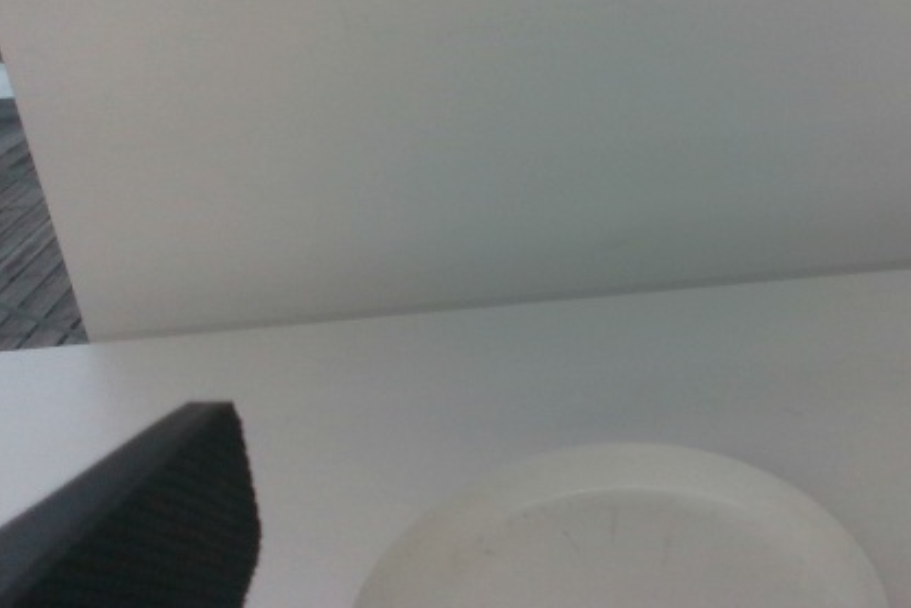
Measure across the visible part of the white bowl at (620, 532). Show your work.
Physical span ~ 16.8 cm
Edges: (413, 525), (841, 525)
Span in the image = 841 - 413 = 428 px
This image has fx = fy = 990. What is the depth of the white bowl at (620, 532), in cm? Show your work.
Distance = focal length * physical span / span in the image = 990 * 16.8 / 428 = 38.9 cm
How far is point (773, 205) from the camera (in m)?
0.65
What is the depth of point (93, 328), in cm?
65.2
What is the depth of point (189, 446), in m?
0.10
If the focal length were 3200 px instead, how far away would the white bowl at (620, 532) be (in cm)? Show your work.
Distance = focal length * physical span / span in the image = 3200 * 16.8 / 428 = 125.6 cm
